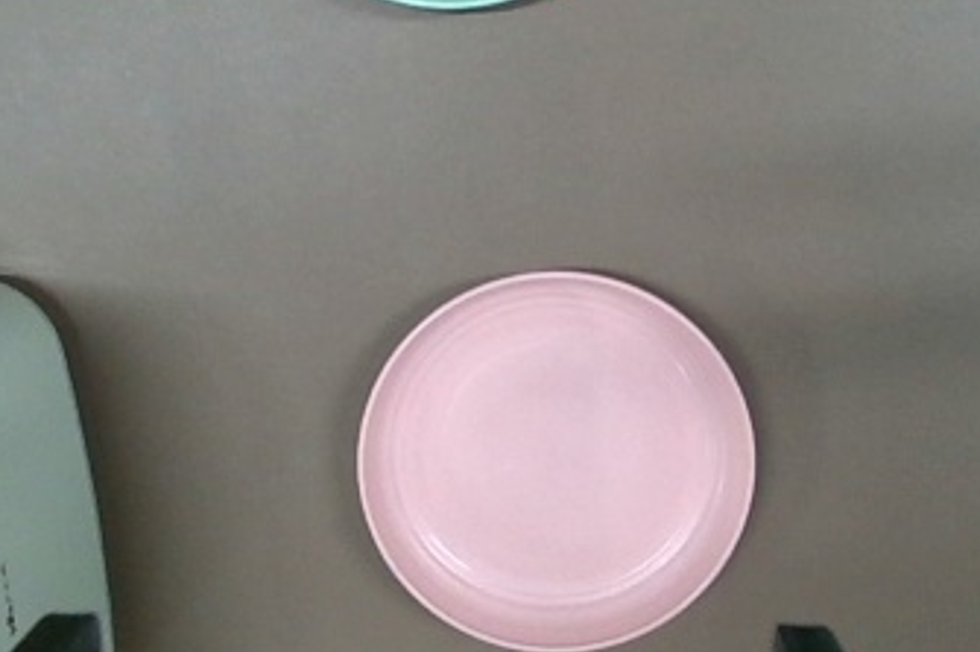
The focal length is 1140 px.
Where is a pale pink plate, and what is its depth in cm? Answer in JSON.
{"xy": [560, 460], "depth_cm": 58.6}
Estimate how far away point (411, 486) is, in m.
0.59
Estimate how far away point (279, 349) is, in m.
0.58
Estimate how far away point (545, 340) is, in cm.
57.7
